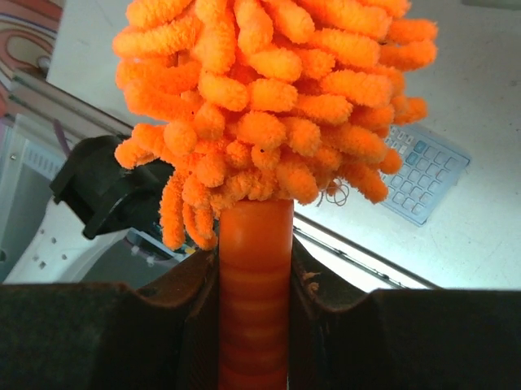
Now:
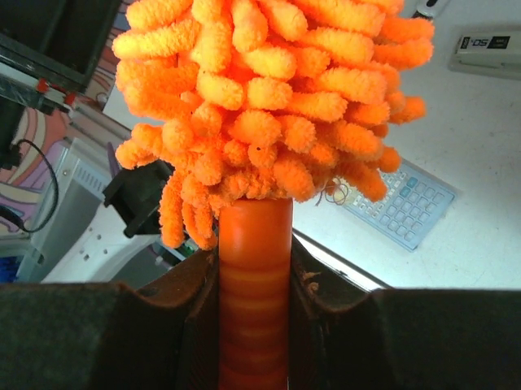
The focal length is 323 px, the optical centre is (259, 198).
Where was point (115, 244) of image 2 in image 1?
[74, 248]
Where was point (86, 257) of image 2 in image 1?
[42, 264]
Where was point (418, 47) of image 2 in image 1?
moved
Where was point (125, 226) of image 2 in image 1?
[83, 226]
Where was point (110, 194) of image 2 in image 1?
[59, 188]
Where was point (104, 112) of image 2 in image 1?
[49, 80]
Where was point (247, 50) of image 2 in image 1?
moved
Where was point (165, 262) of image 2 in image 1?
[142, 251]
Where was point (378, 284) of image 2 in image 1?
[382, 263]
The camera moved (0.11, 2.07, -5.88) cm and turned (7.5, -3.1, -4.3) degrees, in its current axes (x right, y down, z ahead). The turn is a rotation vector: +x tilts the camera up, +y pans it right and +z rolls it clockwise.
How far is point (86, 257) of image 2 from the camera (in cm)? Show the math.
Same point in image 1: (42, 264)
Lens distortion: small
Corrected for the turn = (42, 264) rotated by (-7.5, 3.1, 4.3) degrees = (54, 290)
Shift in y = 290 - 257 = 33 px
Pixels from centre = 290 - 198 = 92 px
Depth = (focal length * move down - pixels from centre * move ahead) / shift = (323 * 2.07 - 92 * (-5.88)) / 33 = (668.61 - (-540.96)) / 33 = 1209.57 / 33 = 36.7 cm
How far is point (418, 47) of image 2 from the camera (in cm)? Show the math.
Same point in image 1: it moved, so can't triangulate
Depth by eye ≈ 9.7 cm
